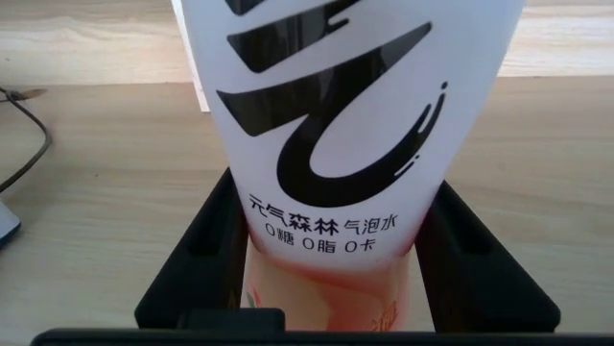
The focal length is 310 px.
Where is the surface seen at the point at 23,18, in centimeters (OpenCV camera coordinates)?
(-40.7, -22.5, 45.2)

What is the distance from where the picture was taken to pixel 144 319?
0.064 metres

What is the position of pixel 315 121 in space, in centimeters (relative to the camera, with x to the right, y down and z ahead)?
(0.2, -1.0, 6.0)

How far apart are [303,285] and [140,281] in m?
0.143

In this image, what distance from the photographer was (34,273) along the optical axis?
0.203 m

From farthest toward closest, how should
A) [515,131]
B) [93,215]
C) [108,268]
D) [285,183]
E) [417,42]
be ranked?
[515,131], [93,215], [108,268], [285,183], [417,42]

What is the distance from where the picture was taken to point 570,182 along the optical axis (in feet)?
0.779

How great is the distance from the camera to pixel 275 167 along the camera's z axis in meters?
0.070

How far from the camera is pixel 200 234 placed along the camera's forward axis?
8.4cm

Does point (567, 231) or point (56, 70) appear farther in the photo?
point (56, 70)

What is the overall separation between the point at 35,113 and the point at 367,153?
0.522 m

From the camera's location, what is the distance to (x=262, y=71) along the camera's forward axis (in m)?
0.056

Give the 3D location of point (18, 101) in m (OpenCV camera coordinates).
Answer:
(-0.432, -0.110, 0.470)

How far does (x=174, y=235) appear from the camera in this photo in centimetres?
22.0

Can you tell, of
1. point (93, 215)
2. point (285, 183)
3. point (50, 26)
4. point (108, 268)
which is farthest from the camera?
point (50, 26)

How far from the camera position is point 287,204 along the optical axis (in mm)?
76

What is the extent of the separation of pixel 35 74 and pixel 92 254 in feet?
1.555

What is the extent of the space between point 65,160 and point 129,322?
22.3 centimetres

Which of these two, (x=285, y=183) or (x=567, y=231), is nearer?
(x=285, y=183)

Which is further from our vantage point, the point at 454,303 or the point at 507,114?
the point at 507,114

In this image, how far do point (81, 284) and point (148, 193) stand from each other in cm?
8.5

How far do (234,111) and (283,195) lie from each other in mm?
22

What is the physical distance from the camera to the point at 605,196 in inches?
8.79
